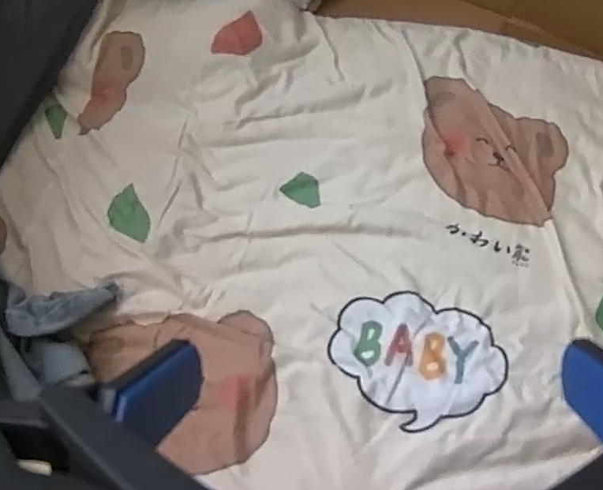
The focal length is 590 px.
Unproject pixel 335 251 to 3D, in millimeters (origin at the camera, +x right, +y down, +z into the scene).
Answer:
(37, 7, 637)

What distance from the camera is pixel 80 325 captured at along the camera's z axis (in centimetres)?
61.8

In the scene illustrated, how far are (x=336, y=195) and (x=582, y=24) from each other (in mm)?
447

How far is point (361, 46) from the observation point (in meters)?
0.763

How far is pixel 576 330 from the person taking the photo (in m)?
0.564

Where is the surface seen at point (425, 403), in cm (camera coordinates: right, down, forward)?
(11.9, 15.7, 54.9)

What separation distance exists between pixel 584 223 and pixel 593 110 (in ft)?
0.578

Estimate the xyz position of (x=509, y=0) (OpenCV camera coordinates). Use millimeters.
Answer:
(307, -368, 783)

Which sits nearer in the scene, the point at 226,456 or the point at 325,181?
the point at 226,456

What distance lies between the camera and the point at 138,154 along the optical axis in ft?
2.334

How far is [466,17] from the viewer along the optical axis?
0.807 m

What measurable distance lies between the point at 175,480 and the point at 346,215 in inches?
23.19

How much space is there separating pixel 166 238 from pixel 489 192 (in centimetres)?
37.5

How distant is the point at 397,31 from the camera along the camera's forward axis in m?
0.769

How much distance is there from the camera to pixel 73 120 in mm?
750

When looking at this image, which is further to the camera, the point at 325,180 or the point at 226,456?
the point at 325,180

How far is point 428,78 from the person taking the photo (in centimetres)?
72.7

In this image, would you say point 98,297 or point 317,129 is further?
point 317,129

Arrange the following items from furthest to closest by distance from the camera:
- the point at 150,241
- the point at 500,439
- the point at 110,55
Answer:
the point at 110,55
the point at 150,241
the point at 500,439

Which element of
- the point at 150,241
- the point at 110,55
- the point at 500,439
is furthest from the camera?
the point at 110,55

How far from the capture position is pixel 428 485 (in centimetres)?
51.7

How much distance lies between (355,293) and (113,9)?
534mm

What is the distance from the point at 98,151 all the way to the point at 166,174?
0.372ft
